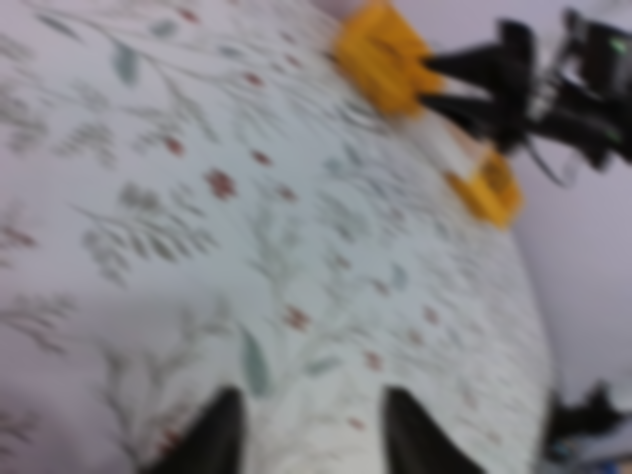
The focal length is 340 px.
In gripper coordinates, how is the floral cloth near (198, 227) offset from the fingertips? The move that takes the tool tip to the floral cloth near (198, 227), in its own frame, is 2.1 inches to the left, 1.0 inches up and 2.9 inches forward.
